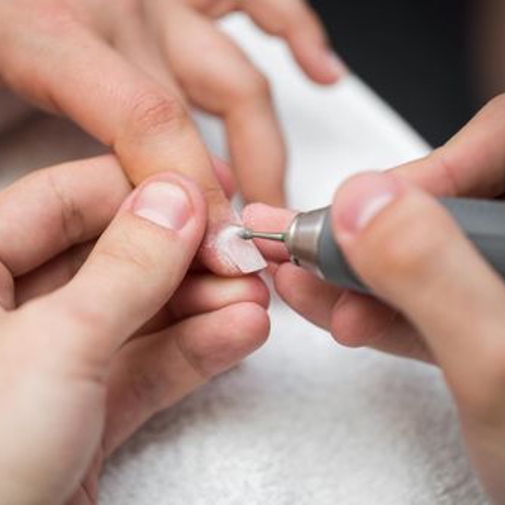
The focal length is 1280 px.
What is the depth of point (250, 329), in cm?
33.3
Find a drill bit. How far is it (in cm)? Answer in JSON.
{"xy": [262, 235], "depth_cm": 33.5}
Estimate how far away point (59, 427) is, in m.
0.280
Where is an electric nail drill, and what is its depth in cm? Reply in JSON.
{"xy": [504, 244], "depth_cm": 28.9}
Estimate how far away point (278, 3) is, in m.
0.437
